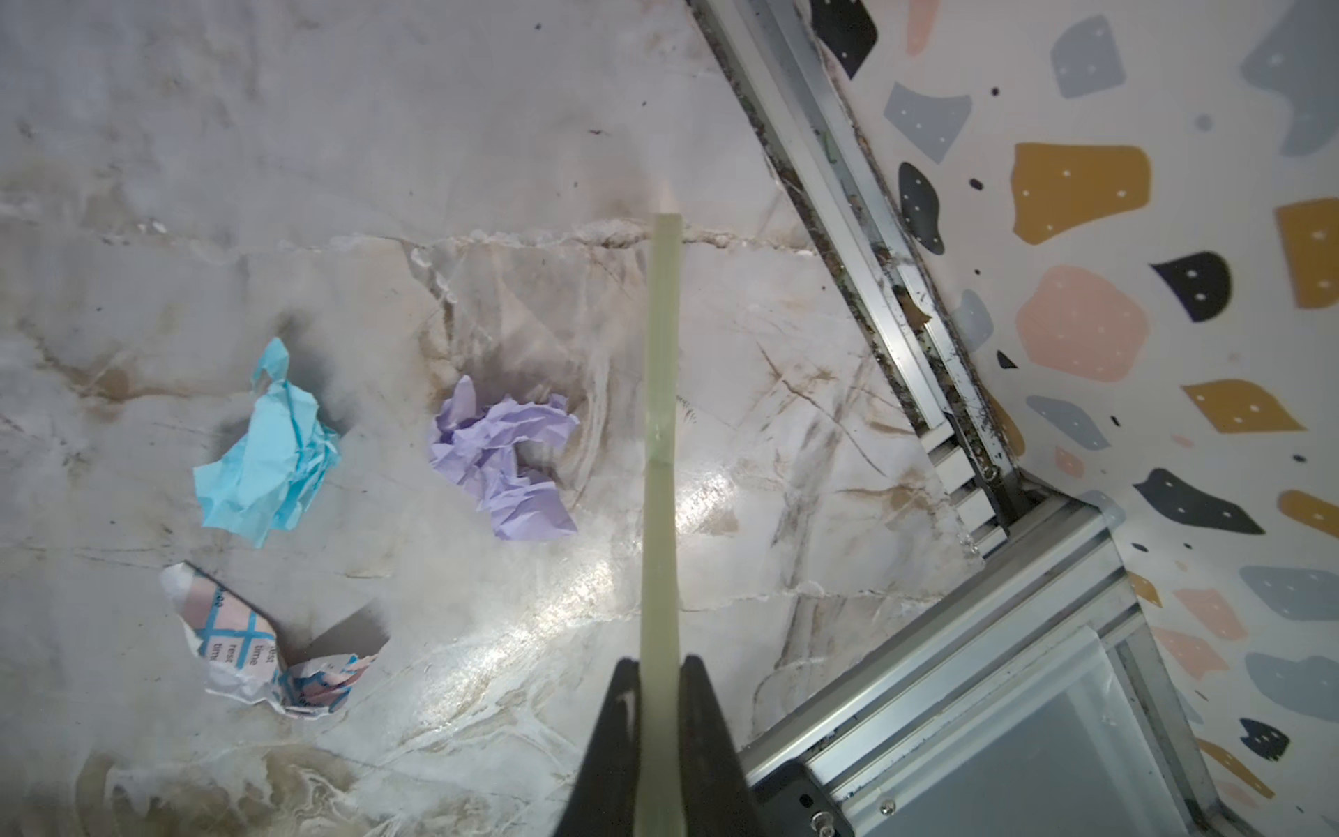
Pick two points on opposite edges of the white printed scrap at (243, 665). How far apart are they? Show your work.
True span ≈ 3.8 cm
Edge pixels: (228, 697), (266, 619)
Apparent span = √((266 - 228)² + (697 - 619)²) = 87 px
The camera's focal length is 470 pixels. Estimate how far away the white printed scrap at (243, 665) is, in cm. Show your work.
Distance = focal length · true span / apparent span = 470 · 3.8 / 87 = 20.5 cm
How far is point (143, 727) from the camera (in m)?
0.224
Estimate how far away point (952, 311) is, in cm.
27.2
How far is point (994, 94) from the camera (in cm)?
18.1
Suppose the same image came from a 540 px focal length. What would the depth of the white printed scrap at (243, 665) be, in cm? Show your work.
Distance = focal length · true span / apparent span = 540 · 3.8 / 87 = 23.6 cm
